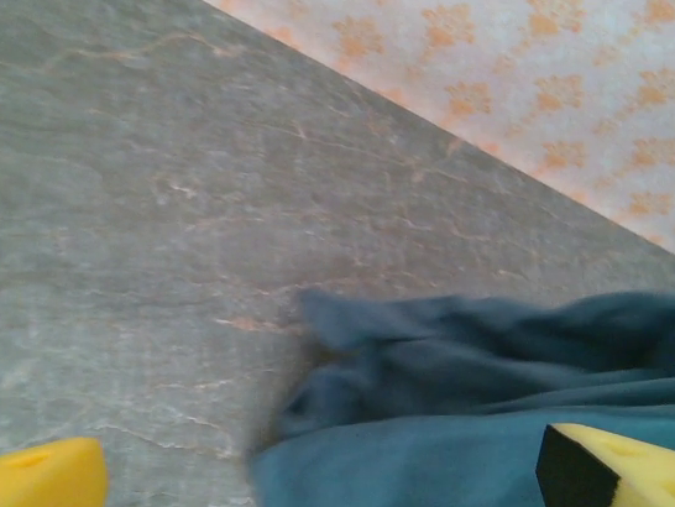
- Tell me how far it is between the spot at <323, 477> and the spot at <530, 199>. I need it in millimetres. No need to be exact. Leave out the unit.
= 430
- Please report the distance between the lens and the spot at <530, 199>. I need it in millimetres. No need to be exact. Leave out the unit.
= 605
- Measure the straight-line distance from the spot at <57, 136> to the spot at <391, 317>. I need it in millimetres. No need to be exact. Leave out the unit.
= 318
- Work out how far the spot at <458, 278> is from the camera's viewpoint. I need it in millimetres. No need to be exact. Leave out the unit.
= 511
- Estimate the distance from the camera to the spot at <560, 480>. I need it in millimetres. No need to be exact. Leave out the unit.
= 87
- Would you say the spot at <323, 477> is behind the spot at <391, 317>, depth-wise, from the camera's view? True or false?
= false
- The spot at <57, 136> is how far from the camera, in millimetres? No need to be exact. Leave out the unit.
= 389
